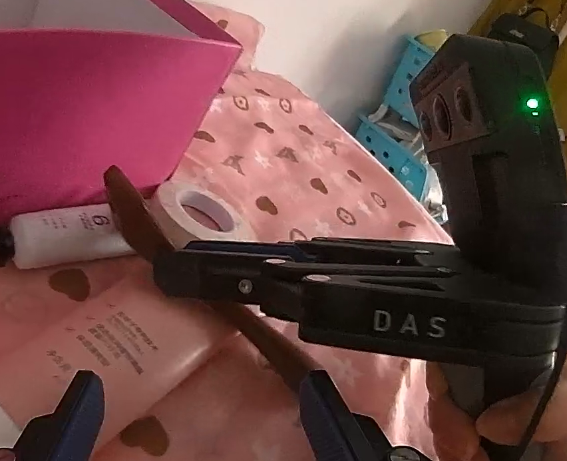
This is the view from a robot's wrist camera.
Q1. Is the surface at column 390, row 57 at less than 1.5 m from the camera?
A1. yes

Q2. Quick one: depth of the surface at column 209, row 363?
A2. 0.176 m

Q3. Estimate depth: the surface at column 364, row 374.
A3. 0.221 m

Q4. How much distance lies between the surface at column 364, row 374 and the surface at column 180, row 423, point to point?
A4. 0.115 m

